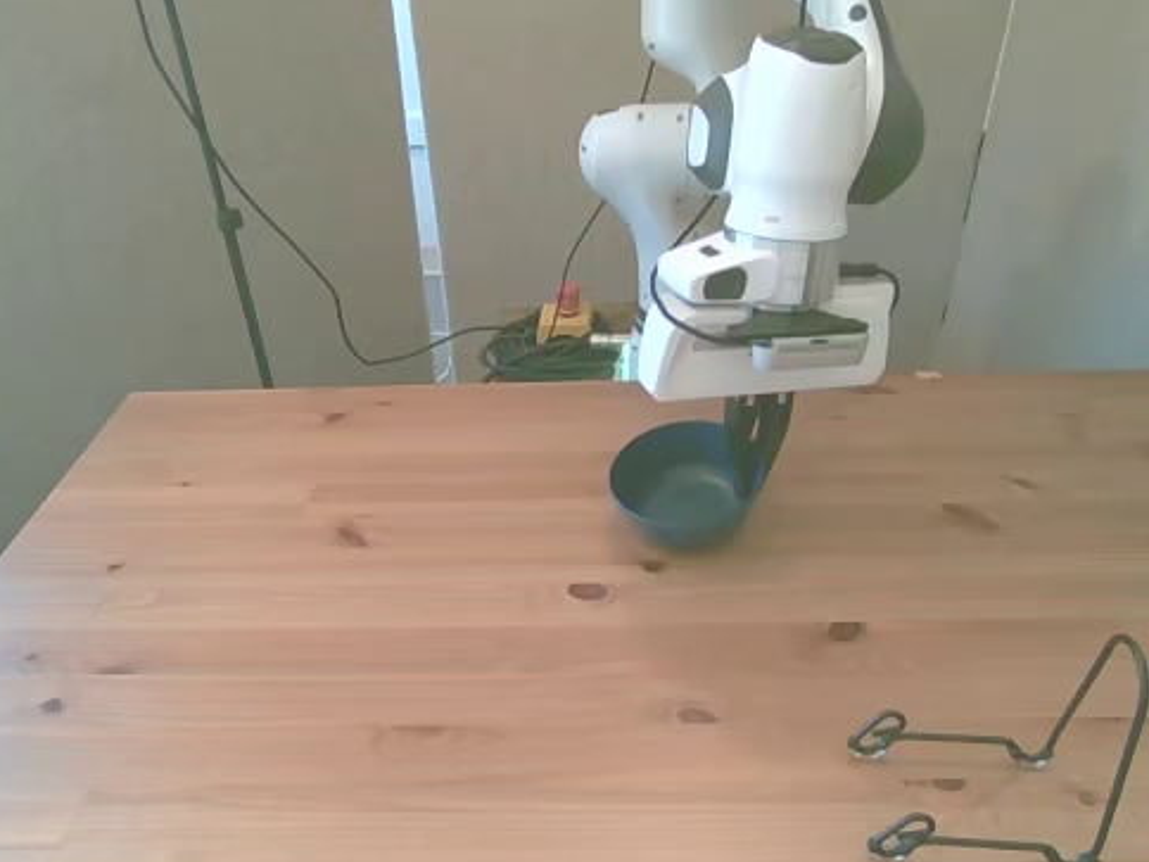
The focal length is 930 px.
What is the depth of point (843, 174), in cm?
62.2
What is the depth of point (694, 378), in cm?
69.2
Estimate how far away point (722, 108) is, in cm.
66.6
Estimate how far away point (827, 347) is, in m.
0.710
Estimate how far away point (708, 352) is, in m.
0.686
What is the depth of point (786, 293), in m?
0.653
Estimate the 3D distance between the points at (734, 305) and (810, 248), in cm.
6.3
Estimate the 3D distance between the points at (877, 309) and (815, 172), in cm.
14.0
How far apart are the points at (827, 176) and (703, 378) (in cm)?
16.4
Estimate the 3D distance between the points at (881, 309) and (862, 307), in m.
0.017
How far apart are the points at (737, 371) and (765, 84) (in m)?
0.201
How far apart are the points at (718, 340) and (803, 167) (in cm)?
13.5
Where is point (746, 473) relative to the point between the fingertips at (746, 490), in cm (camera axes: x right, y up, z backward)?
-0.5, 1.4, 2.1
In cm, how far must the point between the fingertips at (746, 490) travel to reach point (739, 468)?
3.0
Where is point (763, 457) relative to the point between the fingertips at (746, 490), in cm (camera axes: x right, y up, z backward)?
0.8, 2.8, 2.4
